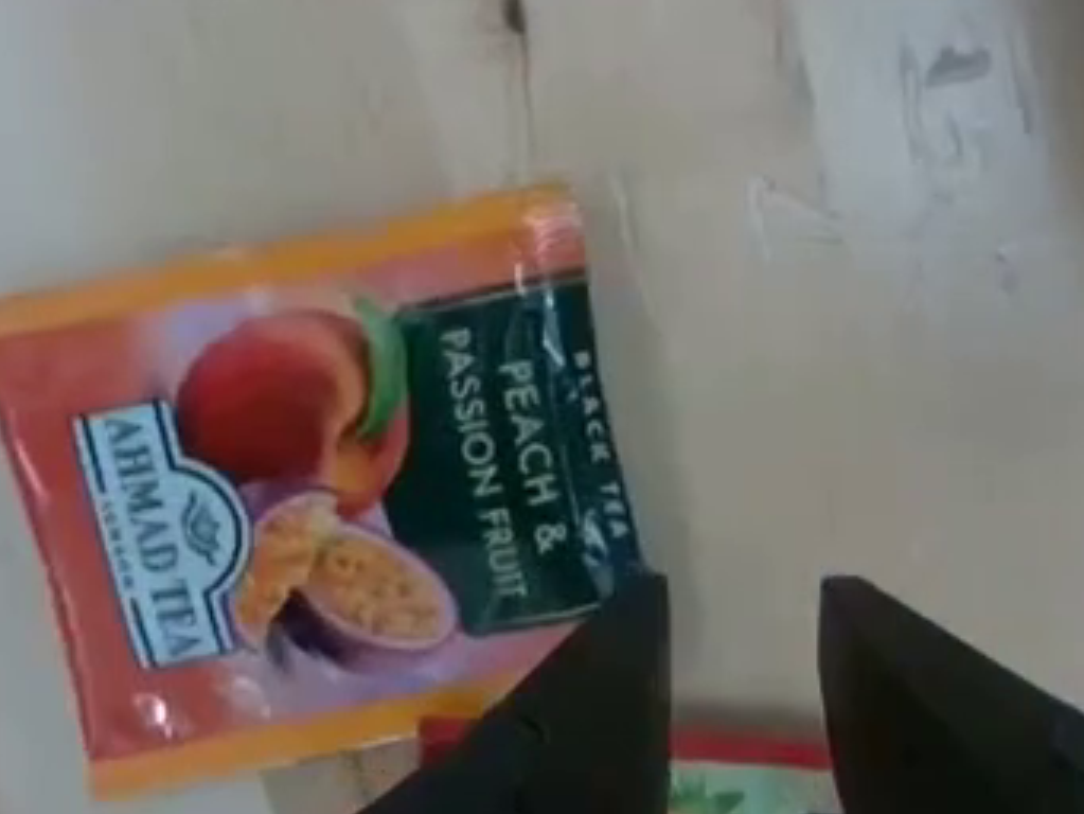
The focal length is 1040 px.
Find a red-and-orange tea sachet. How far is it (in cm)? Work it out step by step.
Position in the image: (306, 430)
Endpoints: (42, 552), (608, 431)
Apparent size = sqrt((608 - 42)^2 + (552 - 431)^2) = 579 px
Physical size: about 7.4 cm
Distance from the camera = focal length * physical size / apparent size = 1040 * 7.4 / 579 = 13.3 cm
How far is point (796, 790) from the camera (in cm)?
13.9
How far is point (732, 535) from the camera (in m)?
0.135
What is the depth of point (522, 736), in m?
0.070
